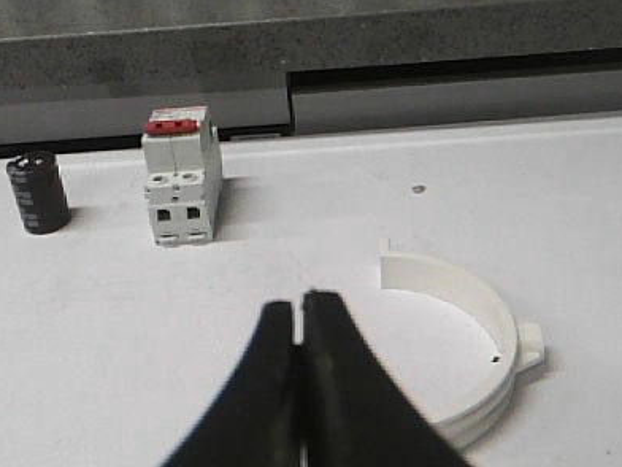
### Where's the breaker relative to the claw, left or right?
left

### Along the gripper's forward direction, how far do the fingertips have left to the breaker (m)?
0.335

